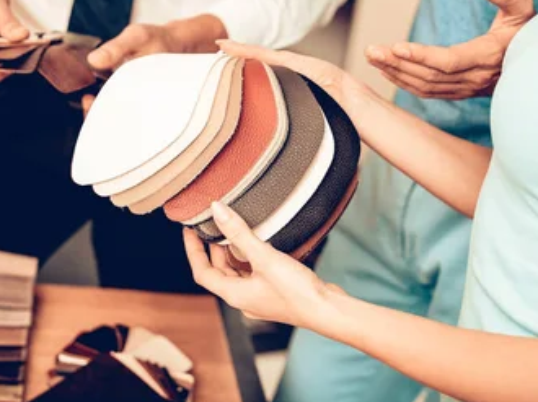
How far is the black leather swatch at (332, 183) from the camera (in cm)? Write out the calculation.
Edge pixels: (334, 100), (296, 259)
True size ≈ 17.0 cm
Size in the image = √((334 - 296)² + (259 - 100)²) = 163 px
Focal length ≈ 830 px
Distance = focal length · true size / size in the image = 830 · 17.0 / 163 = 86.6 cm
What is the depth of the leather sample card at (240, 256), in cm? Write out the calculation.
Edge pixels: (214, 252), (358, 181)
True size ≈ 16.8 cm
Size in the image = √((358 - 214)² + (252 - 181)²) = 161 px
Distance = focal length · true size / size in the image = 830 · 16.8 / 161 = 86.6 cm
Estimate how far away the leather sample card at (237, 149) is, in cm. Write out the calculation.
Edge pixels: (267, 67), (179, 222)
True size ≈ 18.0 cm
Size in the image = √((267 - 179)² + (222 - 67)²) = 178 px
Distance = focal length · true size / size in the image = 830 · 18.0 / 178 = 83.9 cm
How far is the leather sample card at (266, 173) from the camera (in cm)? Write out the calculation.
Edge pixels: (300, 77), (242, 216)
True size ≈ 15.5 cm
Size in the image = √((300 - 242)² + (216 - 77)²) = 151 px
Distance = focal length · true size / size in the image = 830 · 15.5 / 151 = 85.2 cm
